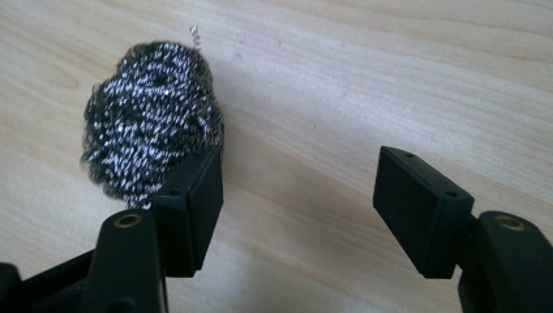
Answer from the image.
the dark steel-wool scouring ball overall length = 2.3 inches
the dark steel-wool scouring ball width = 1.6 inches
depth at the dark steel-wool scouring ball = 3.9 inches
